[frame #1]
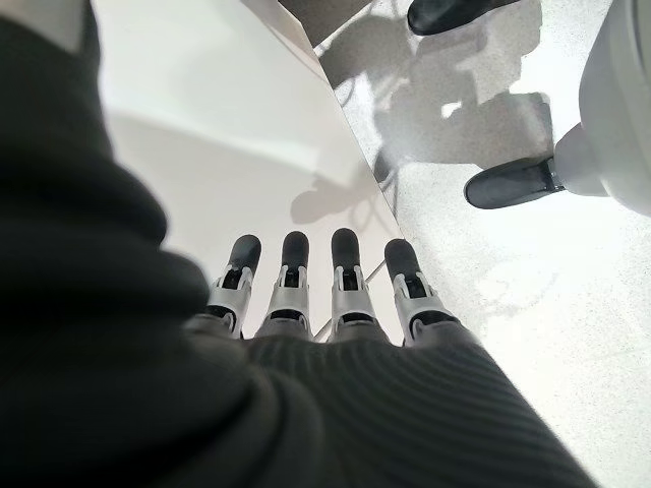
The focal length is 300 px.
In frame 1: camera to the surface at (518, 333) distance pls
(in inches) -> ~19.0 inches
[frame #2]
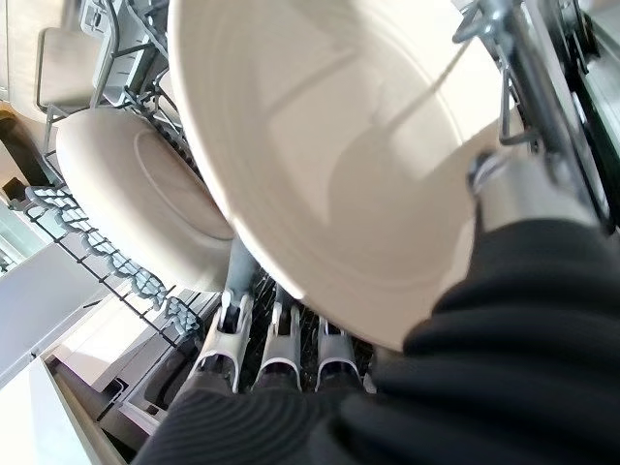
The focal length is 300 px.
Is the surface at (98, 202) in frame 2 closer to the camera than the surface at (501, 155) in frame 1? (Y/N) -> Y
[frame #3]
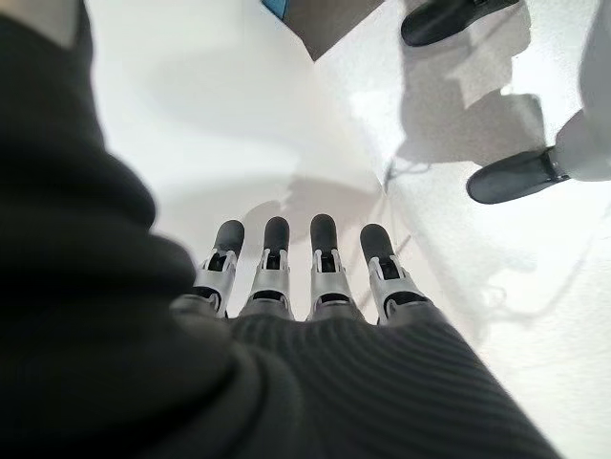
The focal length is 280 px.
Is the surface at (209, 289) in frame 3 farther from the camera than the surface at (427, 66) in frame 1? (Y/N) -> N
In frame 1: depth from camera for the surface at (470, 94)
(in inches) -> ~18.3 inches
